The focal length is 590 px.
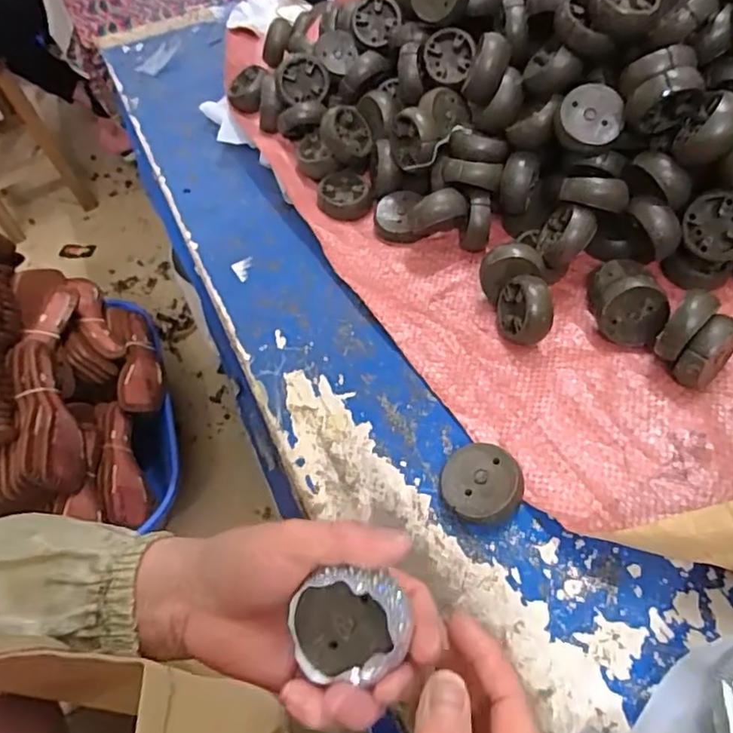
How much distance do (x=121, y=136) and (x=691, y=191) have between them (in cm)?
166.7

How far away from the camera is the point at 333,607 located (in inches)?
10.60

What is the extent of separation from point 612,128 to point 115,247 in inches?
58.34

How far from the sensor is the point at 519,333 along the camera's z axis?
1.430 feet

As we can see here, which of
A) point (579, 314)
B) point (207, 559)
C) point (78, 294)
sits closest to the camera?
point (207, 559)

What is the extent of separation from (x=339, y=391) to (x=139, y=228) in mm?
1423

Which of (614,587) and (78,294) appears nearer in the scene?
(614,587)

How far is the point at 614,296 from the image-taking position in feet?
1.349

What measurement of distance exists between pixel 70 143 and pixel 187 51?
1.316 m

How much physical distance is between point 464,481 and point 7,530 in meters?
0.255

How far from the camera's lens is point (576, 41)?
0.428 meters

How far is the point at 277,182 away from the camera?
603 mm

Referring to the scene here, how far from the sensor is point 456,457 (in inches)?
15.01

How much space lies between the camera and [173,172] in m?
0.656

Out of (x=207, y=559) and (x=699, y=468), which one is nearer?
(x=207, y=559)

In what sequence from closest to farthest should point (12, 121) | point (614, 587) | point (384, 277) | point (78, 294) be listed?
point (614, 587) → point (384, 277) → point (78, 294) → point (12, 121)

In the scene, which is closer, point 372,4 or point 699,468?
point 699,468

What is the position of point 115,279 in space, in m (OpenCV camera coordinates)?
(-0.631, -0.222, 1.562)

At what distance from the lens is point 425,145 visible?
0.499 meters

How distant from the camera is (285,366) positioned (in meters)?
0.475

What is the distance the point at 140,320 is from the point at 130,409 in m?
0.213

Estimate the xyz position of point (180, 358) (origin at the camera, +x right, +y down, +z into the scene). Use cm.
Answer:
(-41.7, -1.9, 138.3)

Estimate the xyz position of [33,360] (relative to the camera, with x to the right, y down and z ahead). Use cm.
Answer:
(-50.1, -0.9, 94.2)
